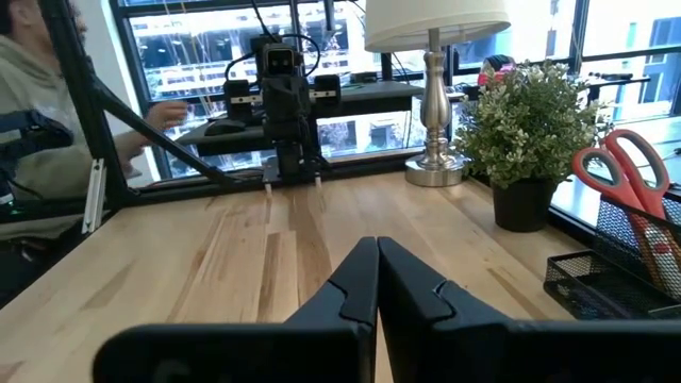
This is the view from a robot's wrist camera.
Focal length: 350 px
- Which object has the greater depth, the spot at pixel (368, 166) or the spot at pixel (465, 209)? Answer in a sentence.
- That's the spot at pixel (368, 166).
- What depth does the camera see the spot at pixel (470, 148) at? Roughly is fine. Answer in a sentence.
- It's roughly 43 cm from the lens.
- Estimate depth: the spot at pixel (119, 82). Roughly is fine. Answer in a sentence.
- The spot at pixel (119, 82) sits about 277 cm away.
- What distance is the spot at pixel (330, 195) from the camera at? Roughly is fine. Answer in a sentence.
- The camera is 67 cm from the spot at pixel (330, 195).
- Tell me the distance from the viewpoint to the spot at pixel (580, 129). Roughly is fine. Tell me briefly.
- Approximately 39 cm.
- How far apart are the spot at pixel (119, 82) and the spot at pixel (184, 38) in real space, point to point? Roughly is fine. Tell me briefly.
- About 75 cm apart.
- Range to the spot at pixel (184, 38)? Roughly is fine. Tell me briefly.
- About 317 cm.
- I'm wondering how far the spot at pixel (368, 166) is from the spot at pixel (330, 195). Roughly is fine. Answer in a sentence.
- It comes to 15 cm.
